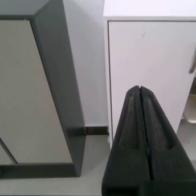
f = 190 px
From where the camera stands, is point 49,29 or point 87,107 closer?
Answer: point 49,29
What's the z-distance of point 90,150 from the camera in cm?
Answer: about 116.3 centimeters
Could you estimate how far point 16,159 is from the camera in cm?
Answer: about 93.0 centimeters
